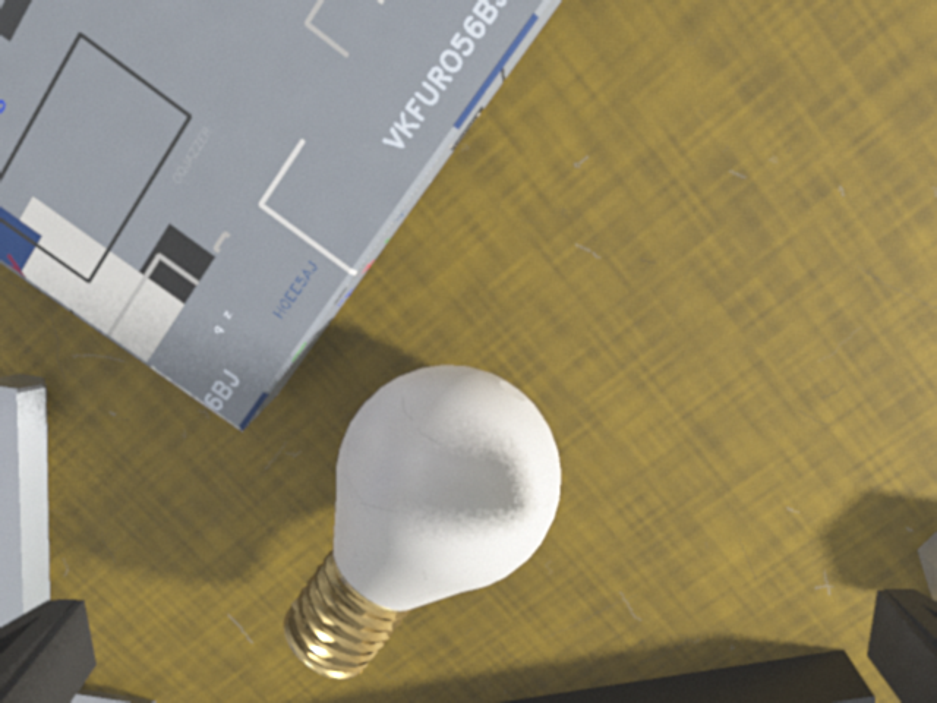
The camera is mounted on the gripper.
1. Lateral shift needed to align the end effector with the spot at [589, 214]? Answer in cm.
1.9 cm right
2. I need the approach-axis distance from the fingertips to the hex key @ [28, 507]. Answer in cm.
4.9 cm
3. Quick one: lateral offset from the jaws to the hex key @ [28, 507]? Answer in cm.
8.2 cm left
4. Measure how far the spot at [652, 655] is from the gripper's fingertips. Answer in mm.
74 mm
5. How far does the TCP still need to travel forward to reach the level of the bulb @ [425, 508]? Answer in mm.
18 mm
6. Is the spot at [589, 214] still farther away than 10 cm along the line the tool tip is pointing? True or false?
false
